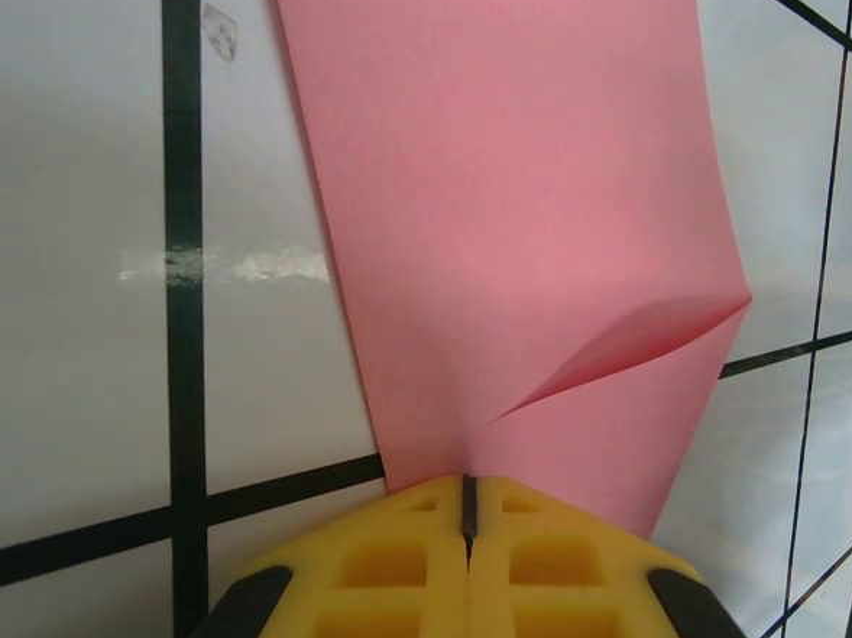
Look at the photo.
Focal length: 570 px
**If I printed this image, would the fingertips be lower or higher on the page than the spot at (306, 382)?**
lower

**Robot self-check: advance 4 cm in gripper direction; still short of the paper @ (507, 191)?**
no

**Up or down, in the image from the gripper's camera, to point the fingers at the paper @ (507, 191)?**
up

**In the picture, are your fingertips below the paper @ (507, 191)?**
yes

